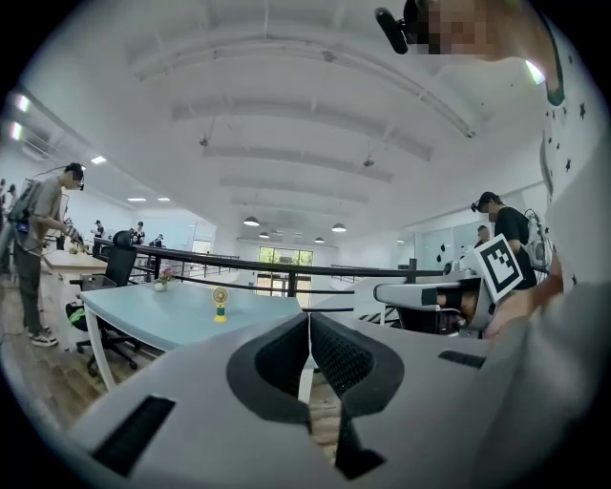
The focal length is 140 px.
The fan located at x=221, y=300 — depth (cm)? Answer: 56.6cm
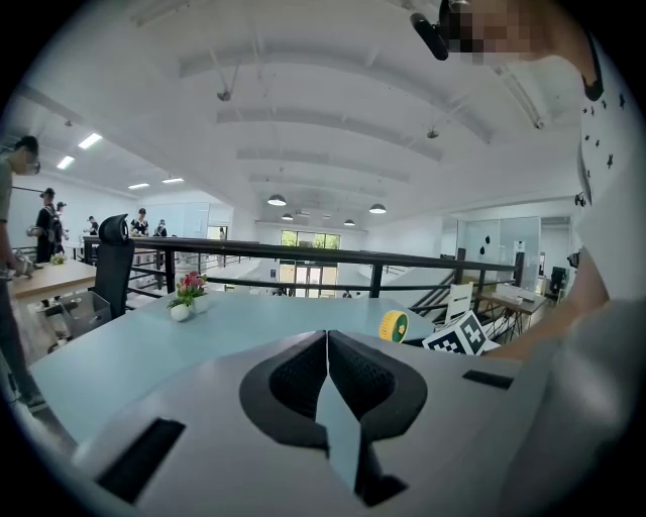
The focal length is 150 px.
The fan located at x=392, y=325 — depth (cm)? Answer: 30.0cm
